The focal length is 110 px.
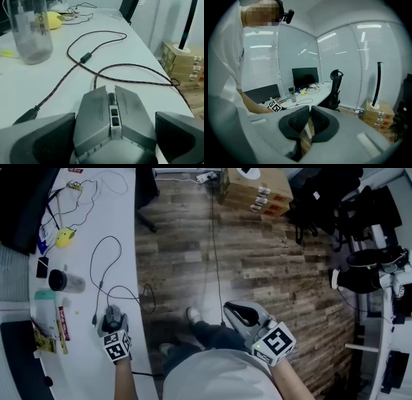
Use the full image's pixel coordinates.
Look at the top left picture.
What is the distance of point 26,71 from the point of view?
0.18 metres

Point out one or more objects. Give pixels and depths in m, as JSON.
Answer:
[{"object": "computer mouse", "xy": [113, 145], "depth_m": 0.086}, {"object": "bottle", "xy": [26, 16], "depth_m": 0.139}]

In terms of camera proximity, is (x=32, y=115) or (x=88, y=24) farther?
(x=88, y=24)

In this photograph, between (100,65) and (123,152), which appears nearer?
(123,152)

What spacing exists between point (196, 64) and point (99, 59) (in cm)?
144.2

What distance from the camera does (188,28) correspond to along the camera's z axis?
893 millimetres

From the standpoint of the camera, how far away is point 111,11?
82.4 centimetres

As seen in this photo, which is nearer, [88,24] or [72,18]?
[88,24]

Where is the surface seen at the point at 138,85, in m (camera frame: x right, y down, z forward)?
(0.056, 0.007, 0.158)

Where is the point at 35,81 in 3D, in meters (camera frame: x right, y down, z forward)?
(-0.107, 0.002, 0.164)

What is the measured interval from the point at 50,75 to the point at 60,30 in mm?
268

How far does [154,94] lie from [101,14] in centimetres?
76.6

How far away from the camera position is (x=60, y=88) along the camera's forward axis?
0.15 metres

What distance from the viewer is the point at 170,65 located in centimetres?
115.8

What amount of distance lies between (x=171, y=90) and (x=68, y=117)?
0.484 ft

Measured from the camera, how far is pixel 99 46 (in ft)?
0.81

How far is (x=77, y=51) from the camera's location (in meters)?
0.24

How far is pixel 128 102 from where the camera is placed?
0.349 ft
